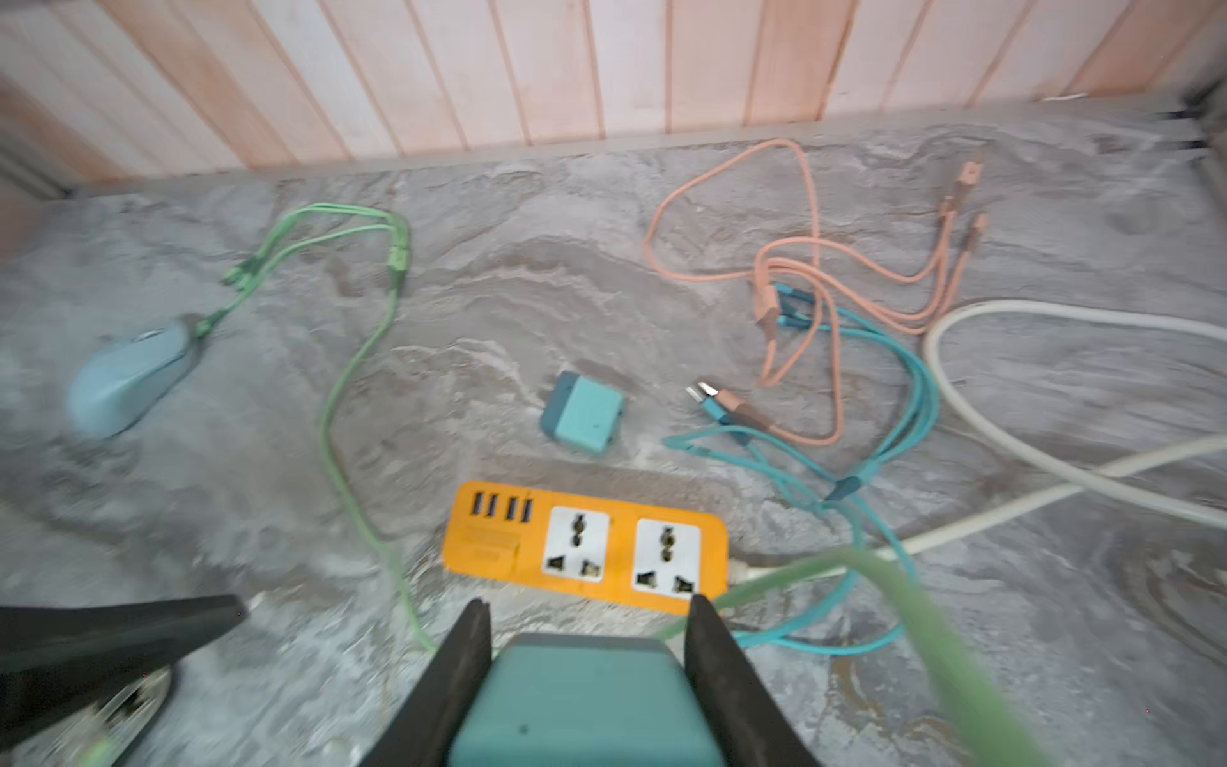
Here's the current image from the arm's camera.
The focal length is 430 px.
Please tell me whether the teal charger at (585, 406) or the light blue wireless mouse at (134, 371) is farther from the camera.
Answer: the light blue wireless mouse
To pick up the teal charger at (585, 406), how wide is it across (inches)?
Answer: 1.9 in
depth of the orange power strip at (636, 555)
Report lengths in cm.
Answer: 23.5 cm
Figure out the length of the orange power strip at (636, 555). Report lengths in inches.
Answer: 6.3 in
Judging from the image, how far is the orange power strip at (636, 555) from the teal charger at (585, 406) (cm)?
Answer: 9.0 cm
